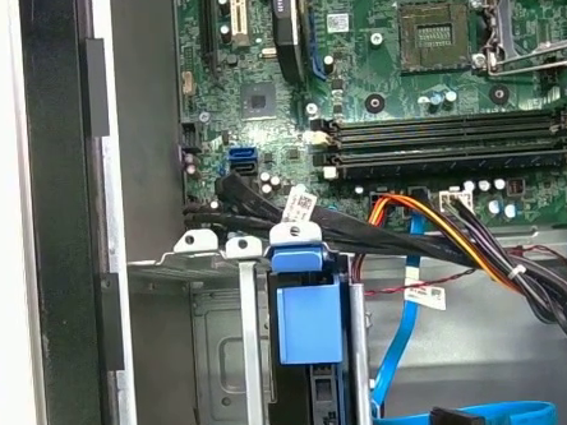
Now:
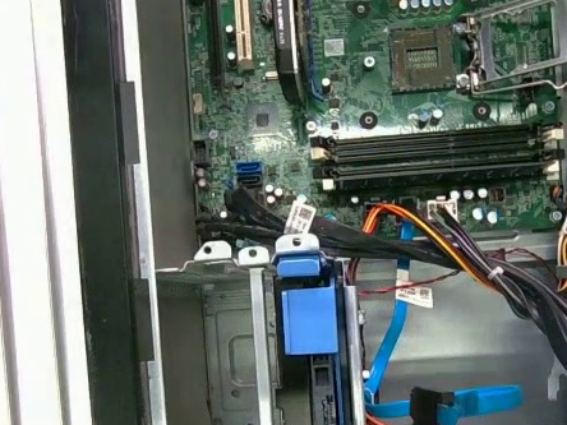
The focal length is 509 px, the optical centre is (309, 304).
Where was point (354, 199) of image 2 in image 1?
[358, 190]
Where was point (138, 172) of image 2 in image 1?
[107, 147]
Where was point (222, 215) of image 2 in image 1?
[213, 205]
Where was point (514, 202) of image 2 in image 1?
[533, 194]
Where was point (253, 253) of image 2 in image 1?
[243, 244]
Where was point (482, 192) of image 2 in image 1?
[499, 183]
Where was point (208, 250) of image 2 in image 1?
[190, 240]
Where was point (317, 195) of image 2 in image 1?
[317, 185]
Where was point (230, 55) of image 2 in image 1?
[223, 29]
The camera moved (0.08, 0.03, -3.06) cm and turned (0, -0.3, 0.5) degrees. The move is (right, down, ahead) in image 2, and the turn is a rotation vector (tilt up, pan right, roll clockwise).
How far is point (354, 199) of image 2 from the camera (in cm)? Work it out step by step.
In image 1: (358, 190)
Lens distortion: small
Corrected for the turn = (358, 190) rotated by (0, 0.3, -0.5) degrees = (360, 190)
Parallax in y = 190 - 199 = -9 px, too small to triangulate
Estimated depth ≈ 32.9 cm
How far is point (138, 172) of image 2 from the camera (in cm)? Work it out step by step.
In image 1: (107, 147)
Lens distortion: small
Corrected for the turn = (107, 147) rotated by (0, 0.3, -0.5) degrees = (109, 149)
Parallax in x = 109 - 138 = -29 px
Pixels from centre = 109 - 309 = -200 px
Depth = (focal length * move right - pixels from centre * move ahead) / parallax = (509 * 0.08 - (-200) * (-3.06)) / (-29) = (40.72 - 612) / (-29) = -571.28 / (-29) = 19.7 cm
